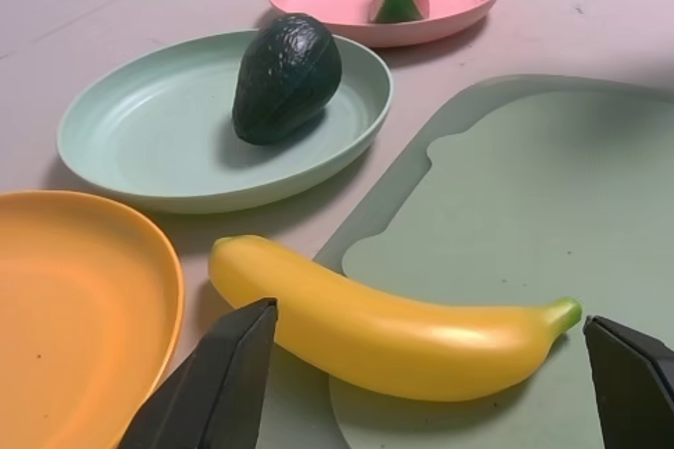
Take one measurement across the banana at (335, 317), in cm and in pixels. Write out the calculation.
Physical span ≈ 12.7 cm
Endpoints: (222, 295), (544, 359)
Span in the image = sqrt((544 - 222)^2 + (359 - 295)^2) = 328 px
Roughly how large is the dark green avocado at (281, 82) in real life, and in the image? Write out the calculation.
Physical span ≈ 8.1 cm
Endpoints: (241, 137), (323, 26)
Span in the image = sqrt((323 - 241)^2 + (137 - 26)^2) = 138 px
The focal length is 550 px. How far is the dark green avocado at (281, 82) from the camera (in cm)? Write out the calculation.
Depth = focal length * physical span / span in the image = 550 * 8.1 / 138 = 32.3 cm
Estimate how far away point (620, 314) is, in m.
0.22
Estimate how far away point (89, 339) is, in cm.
23.3
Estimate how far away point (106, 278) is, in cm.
25.6
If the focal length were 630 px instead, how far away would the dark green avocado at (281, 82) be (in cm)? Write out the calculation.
Depth = focal length * physical span / span in the image = 630 * 8.1 / 138 = 37.0 cm
